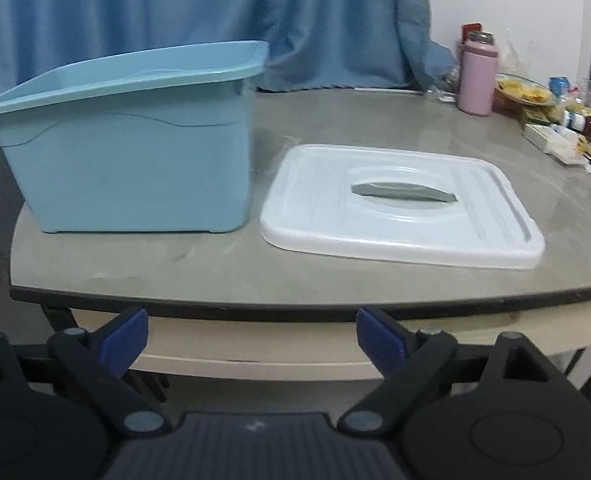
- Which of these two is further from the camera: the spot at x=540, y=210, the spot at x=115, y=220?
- the spot at x=540, y=210
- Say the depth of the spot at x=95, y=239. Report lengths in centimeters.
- 37.8 centimetres
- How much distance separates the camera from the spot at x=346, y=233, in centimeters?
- 36.6 centimetres
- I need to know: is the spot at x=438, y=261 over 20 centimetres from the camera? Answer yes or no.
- yes
